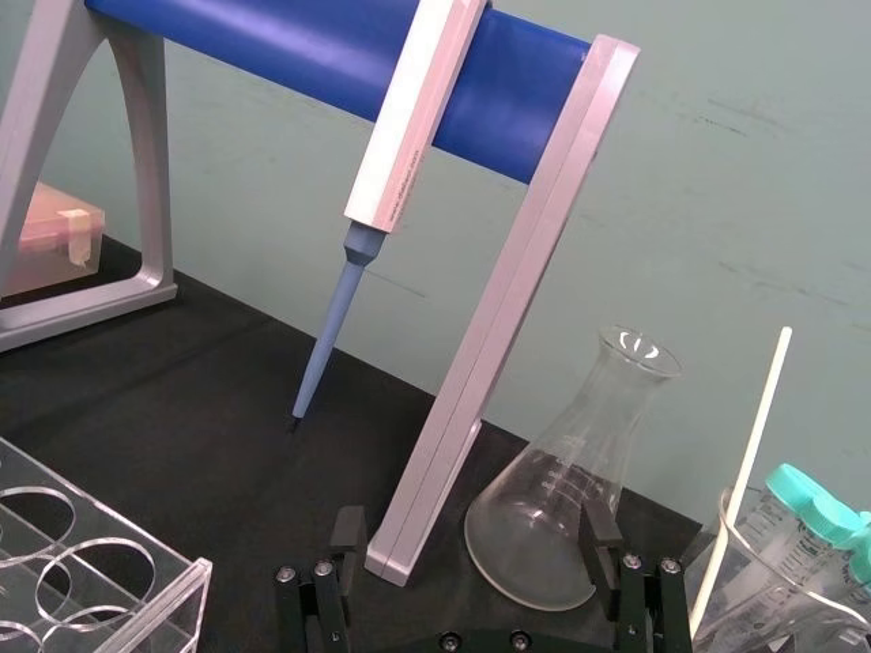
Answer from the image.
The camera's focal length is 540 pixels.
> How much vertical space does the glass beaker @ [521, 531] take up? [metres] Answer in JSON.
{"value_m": 0.151}
